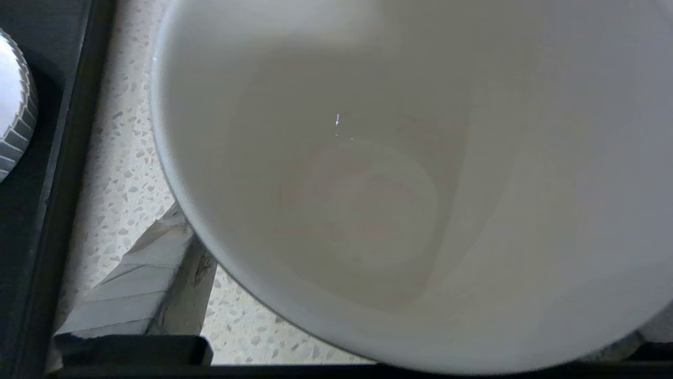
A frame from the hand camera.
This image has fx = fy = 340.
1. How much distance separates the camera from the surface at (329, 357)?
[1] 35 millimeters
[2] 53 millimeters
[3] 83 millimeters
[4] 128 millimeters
4
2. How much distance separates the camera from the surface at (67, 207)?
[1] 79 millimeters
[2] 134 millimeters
2
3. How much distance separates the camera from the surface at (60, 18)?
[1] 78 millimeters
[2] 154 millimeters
2
